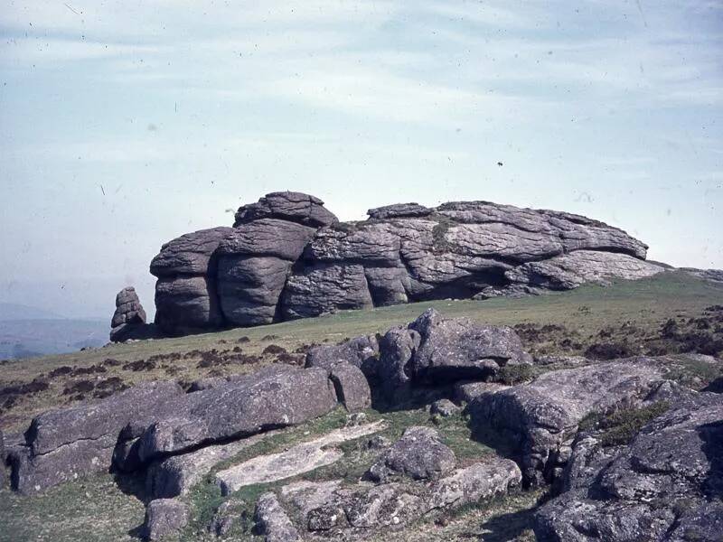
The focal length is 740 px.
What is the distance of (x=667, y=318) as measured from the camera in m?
44.2

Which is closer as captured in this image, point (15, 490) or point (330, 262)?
point (15, 490)

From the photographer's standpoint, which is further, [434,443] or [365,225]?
[365,225]

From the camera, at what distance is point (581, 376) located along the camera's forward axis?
2142 cm

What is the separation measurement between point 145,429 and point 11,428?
928cm

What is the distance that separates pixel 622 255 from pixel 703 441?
68559 millimetres

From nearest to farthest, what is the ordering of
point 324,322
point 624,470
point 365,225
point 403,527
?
point 624,470
point 403,527
point 324,322
point 365,225

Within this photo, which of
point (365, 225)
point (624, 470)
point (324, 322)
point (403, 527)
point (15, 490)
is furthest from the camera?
point (365, 225)

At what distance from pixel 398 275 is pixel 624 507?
203 feet

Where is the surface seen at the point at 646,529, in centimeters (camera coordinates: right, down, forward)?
(454, 412, 1181)

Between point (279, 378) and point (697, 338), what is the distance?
18838mm

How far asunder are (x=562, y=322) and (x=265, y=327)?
30652 millimetres

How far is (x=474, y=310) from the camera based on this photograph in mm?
59781

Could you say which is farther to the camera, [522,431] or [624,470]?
[522,431]

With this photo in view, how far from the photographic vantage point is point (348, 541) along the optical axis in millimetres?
16156

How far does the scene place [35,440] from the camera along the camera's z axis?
24.3 metres

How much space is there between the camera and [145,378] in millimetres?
40250

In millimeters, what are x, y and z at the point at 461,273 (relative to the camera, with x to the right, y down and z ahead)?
(9996, 226, 74250)

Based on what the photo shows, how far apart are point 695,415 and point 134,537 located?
1343cm

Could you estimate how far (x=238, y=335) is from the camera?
61.6 metres

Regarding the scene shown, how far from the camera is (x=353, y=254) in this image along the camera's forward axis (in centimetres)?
7388

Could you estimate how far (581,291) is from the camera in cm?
6938

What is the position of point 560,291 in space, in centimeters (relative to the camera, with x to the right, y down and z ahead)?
(1897, 194, 7062)
